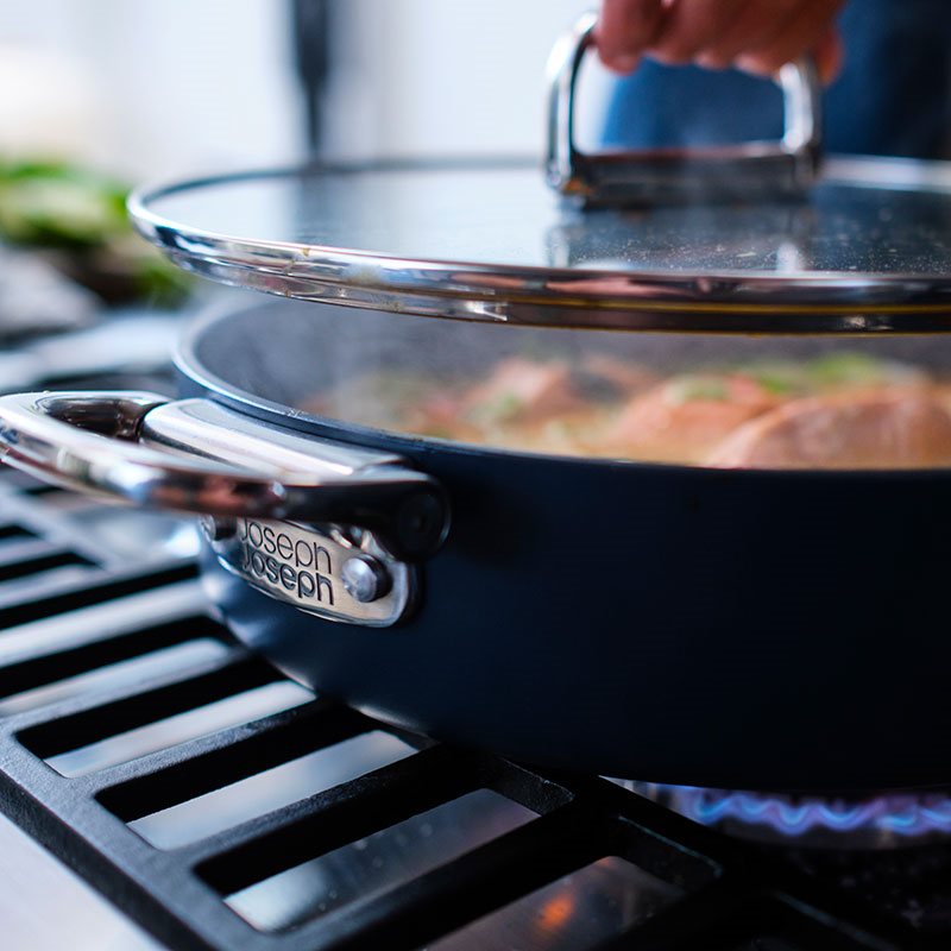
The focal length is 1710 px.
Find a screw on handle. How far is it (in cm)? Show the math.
Location: (681, 163)
Endpoints: (548, 139), (817, 156)
Apparent size = sqrt((817 - 548)^2 + (156 - 139)^2) = 270 px
Physical size ≈ 9.8 cm
Depth = focal length * physical size / apparent size = 1710 * 9.8 / 270 = 62.1 cm
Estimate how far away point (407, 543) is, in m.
0.474
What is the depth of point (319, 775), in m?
0.562
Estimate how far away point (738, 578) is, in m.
0.466
